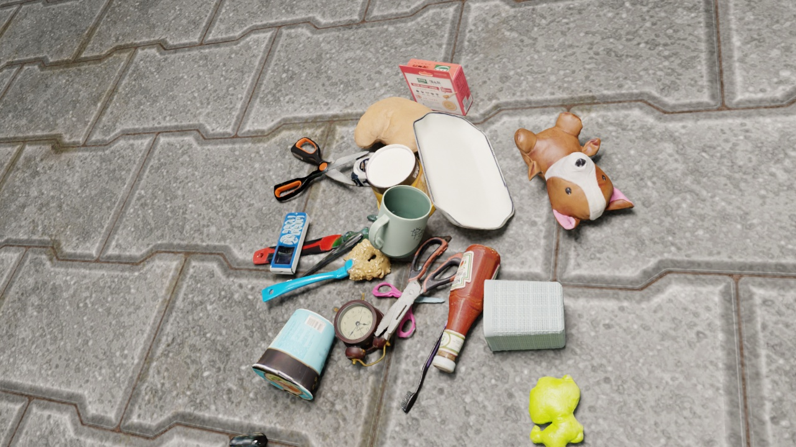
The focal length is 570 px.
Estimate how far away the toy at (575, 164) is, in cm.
92.7
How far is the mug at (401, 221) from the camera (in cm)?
95.8
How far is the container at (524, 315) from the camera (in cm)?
84.6
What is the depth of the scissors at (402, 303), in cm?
96.6
